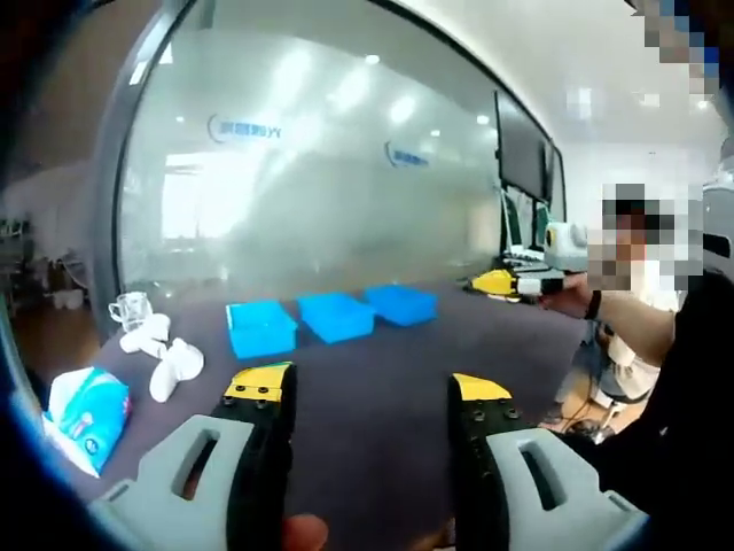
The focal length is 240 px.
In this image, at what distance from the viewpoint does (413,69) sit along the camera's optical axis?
884 mm

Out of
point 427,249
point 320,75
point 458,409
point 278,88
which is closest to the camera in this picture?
point 458,409

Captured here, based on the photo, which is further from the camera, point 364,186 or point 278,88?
point 364,186

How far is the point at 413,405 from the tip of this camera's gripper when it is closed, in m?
0.192

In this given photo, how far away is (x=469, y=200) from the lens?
47.69 inches

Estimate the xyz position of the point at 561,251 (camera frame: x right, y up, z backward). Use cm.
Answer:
(24.8, 1.9, -25.3)

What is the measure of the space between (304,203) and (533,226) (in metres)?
1.351

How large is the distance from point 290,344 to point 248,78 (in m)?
0.788

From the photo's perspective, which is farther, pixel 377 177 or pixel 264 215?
pixel 377 177

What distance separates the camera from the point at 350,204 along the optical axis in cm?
81.7

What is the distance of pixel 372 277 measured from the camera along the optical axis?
2.993 ft

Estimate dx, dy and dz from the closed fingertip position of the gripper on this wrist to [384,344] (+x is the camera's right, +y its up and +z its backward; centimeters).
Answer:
(2.2, -9.6, -31.5)

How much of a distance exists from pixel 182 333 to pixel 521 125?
1350mm

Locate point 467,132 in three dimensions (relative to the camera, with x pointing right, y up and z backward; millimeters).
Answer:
(522, 754, -1152)

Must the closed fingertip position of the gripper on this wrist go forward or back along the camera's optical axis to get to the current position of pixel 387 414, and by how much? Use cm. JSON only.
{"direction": "forward", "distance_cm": 12.4}

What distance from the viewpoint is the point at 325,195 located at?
75.8 centimetres

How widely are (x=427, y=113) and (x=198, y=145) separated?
3.150 ft

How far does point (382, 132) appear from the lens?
84.4 cm

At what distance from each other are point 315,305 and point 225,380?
0.311 m

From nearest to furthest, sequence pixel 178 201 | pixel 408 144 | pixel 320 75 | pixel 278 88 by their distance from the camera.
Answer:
pixel 178 201 → pixel 278 88 → pixel 320 75 → pixel 408 144

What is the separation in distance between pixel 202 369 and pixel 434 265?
3.275 ft

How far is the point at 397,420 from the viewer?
238mm

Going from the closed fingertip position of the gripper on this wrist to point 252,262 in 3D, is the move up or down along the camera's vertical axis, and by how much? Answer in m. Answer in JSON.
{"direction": "up", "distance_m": 0.063}

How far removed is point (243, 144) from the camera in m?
0.576

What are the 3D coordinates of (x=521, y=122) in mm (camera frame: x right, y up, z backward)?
(644, 634, -787)

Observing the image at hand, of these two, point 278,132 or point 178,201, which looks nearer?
point 178,201

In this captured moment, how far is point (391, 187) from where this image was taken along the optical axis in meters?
0.907
